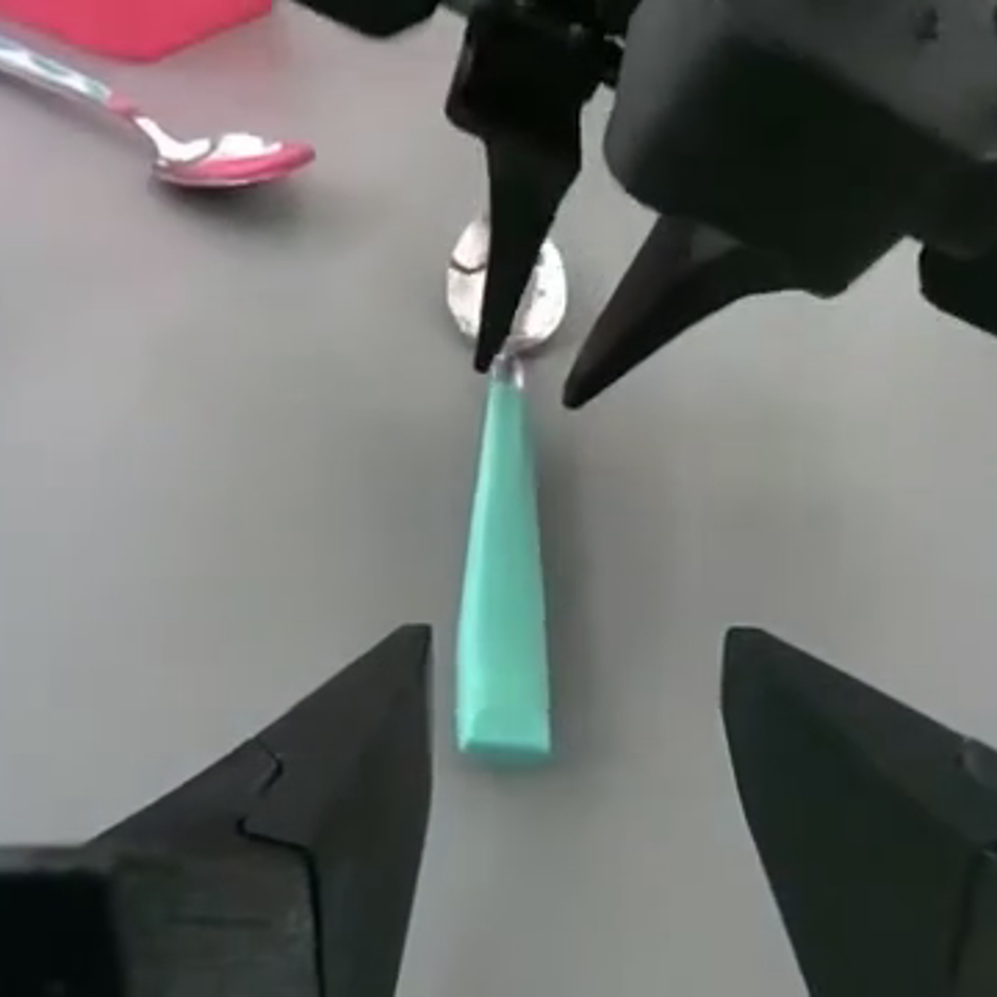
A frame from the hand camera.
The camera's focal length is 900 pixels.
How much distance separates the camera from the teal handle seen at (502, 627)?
It's roughly 0.187 m from the lens.
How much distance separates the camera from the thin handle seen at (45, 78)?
It's roughly 0.313 m from the lens.
